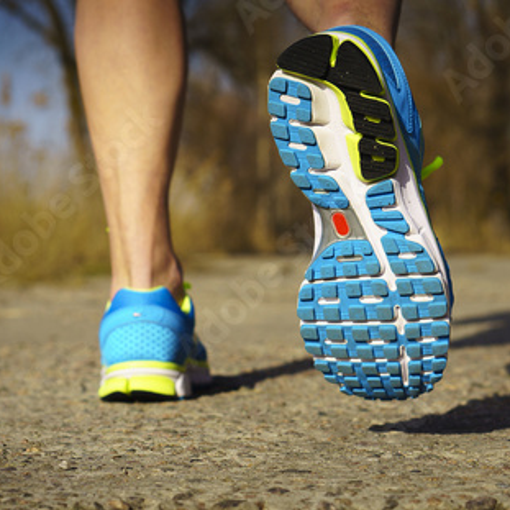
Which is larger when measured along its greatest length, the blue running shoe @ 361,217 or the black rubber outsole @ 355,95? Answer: the blue running shoe
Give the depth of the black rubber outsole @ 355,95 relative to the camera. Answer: 0.848 m
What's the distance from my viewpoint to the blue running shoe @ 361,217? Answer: 0.853 m
